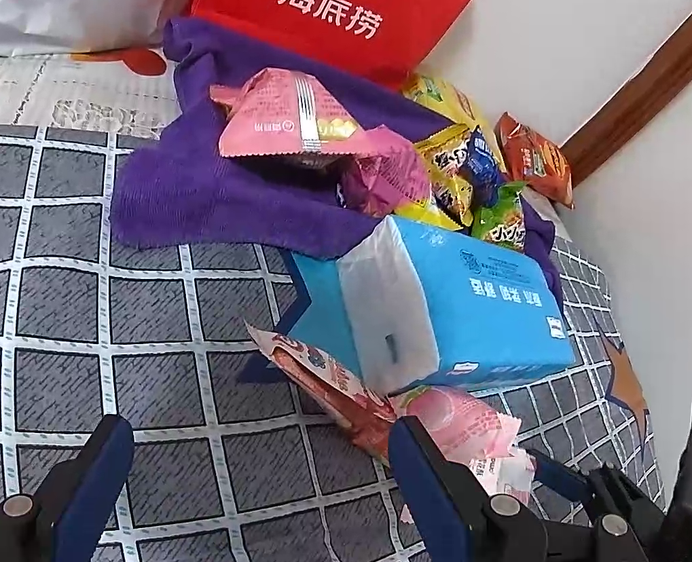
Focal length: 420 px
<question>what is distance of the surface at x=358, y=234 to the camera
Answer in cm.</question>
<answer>24.0 cm from the camera.</answer>
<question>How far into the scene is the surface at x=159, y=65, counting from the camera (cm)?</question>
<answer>It's 29.2 cm away.</answer>
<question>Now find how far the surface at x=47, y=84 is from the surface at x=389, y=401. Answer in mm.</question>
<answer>Close to 301 mm.</answer>
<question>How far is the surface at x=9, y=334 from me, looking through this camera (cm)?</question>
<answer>The surface at x=9, y=334 sits about 12.7 cm away.</answer>
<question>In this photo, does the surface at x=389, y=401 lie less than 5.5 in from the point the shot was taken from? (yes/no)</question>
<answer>No</answer>
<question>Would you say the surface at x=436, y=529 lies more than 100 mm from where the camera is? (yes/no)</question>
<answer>No</answer>
